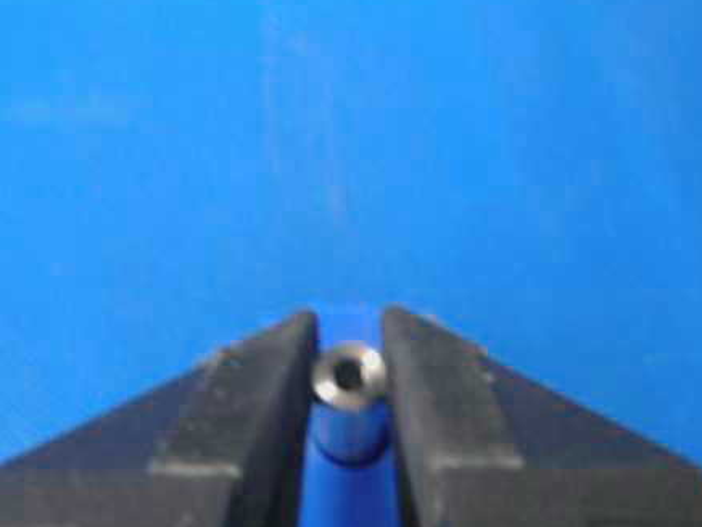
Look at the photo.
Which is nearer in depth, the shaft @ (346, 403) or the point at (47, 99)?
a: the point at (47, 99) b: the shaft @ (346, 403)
b
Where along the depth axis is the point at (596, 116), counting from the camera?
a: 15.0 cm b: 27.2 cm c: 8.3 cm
b
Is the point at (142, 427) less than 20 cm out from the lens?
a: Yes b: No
a
